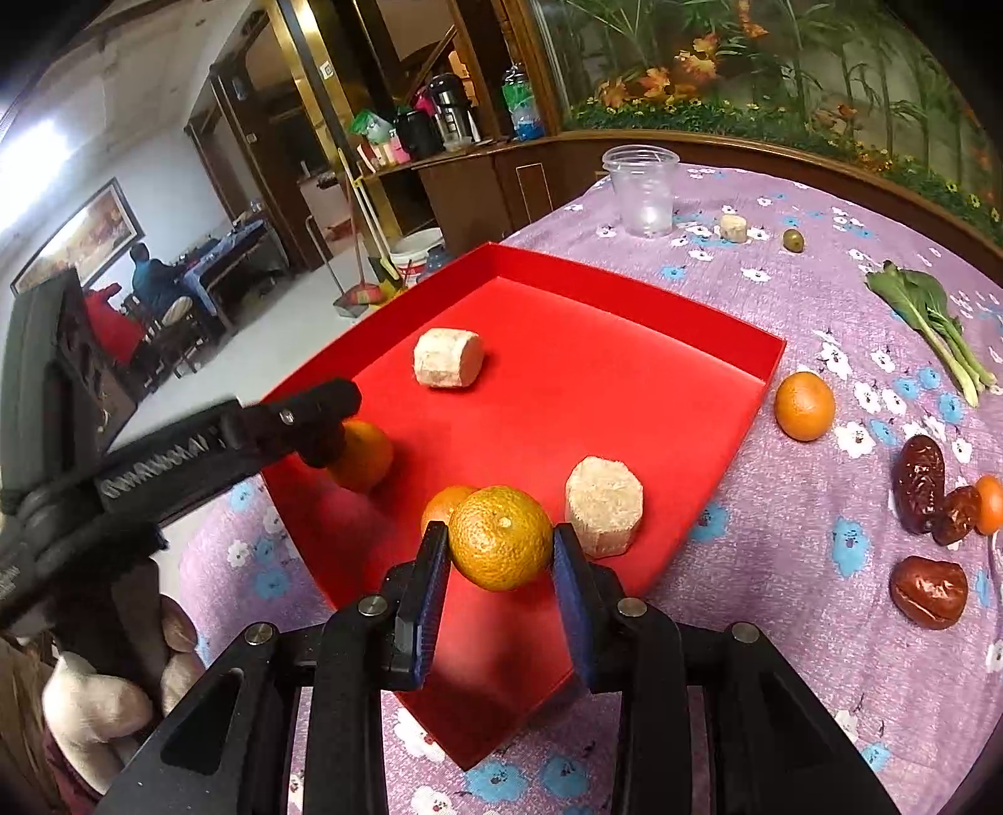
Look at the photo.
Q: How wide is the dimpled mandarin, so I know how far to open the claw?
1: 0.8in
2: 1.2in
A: 2: 1.2in
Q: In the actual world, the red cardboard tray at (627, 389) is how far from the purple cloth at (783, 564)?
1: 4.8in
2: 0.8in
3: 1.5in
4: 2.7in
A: 1: 4.8in
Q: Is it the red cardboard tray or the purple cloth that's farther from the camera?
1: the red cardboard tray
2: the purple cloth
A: 1: the red cardboard tray
